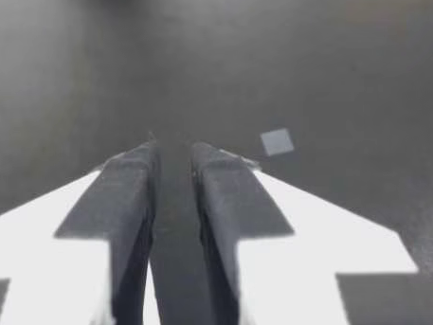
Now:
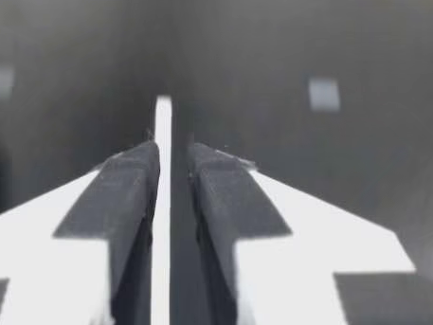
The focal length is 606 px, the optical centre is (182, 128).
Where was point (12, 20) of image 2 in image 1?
out of view
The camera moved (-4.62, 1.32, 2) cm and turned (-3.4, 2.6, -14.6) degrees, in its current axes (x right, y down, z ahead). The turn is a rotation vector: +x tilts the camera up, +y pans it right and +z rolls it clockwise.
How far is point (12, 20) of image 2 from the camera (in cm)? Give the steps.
Match in image 1: out of view, so can't triangulate
Depth ≈ 40.4 cm
